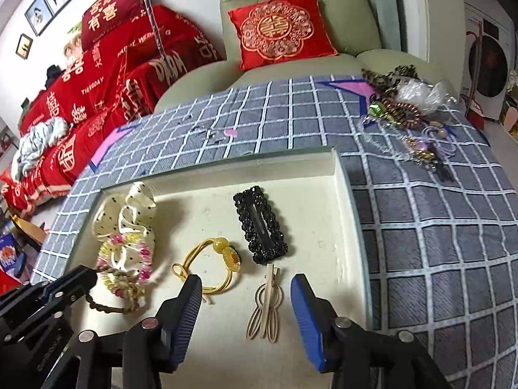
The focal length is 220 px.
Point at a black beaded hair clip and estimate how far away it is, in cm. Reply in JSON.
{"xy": [266, 240], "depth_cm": 17.5}
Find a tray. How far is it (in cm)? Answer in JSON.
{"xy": [236, 384], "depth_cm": 12.7}
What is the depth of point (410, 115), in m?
0.20
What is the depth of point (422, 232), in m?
0.14
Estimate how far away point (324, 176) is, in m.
0.20
